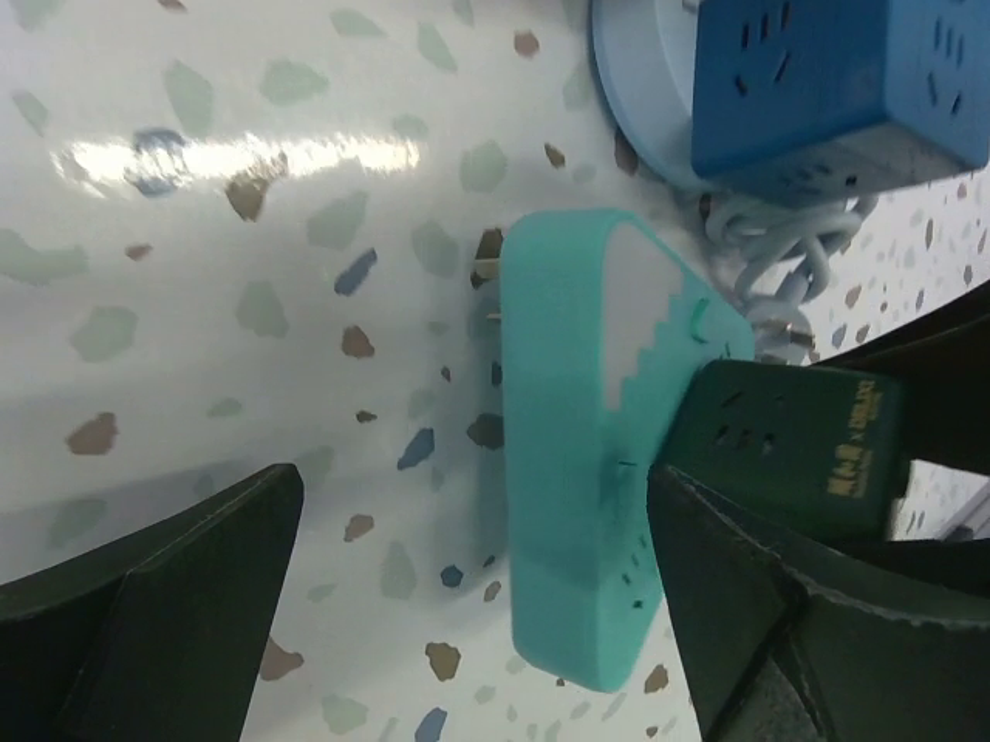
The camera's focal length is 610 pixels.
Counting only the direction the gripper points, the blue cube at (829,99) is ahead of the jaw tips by 3 in.
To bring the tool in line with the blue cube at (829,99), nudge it right.
